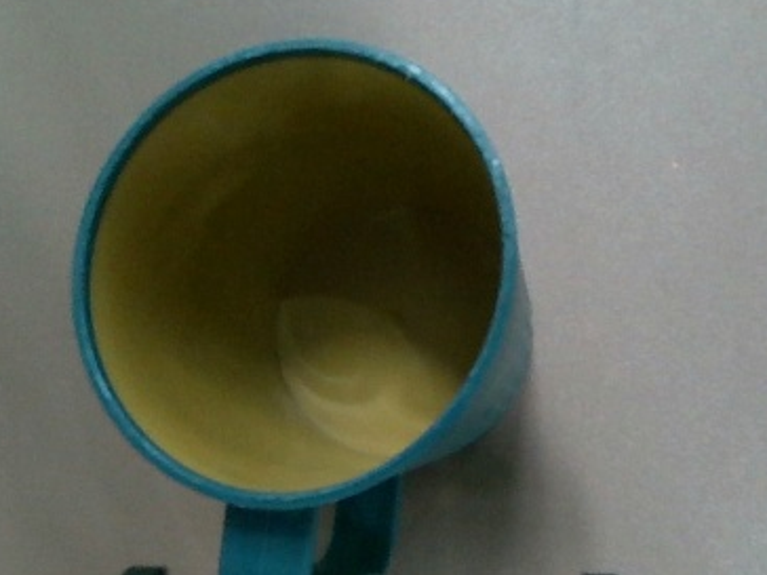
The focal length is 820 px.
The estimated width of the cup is 8 cm.
